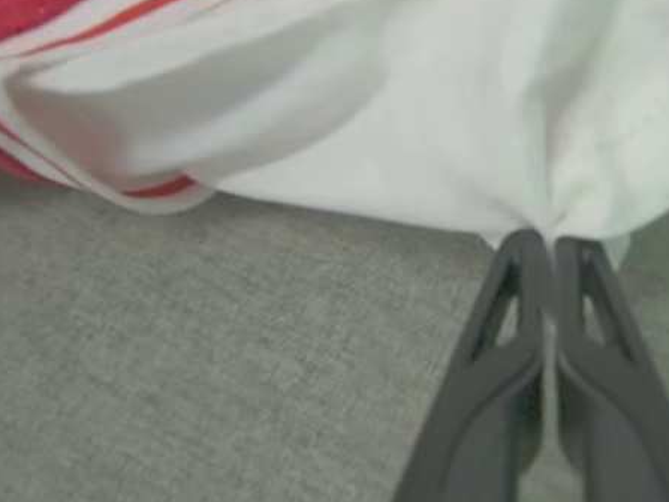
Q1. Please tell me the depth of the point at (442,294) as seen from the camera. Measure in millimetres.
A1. Roughly 145 millimetres.

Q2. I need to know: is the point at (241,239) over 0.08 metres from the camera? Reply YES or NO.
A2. YES

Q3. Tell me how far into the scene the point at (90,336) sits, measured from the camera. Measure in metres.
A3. The depth is 0.161 metres.

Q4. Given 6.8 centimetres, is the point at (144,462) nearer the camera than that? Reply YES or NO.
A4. NO

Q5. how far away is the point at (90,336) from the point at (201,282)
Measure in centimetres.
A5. About 2.3 centimetres, straight-line.

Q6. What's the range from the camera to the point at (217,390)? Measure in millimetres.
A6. The camera is 151 millimetres from the point at (217,390).

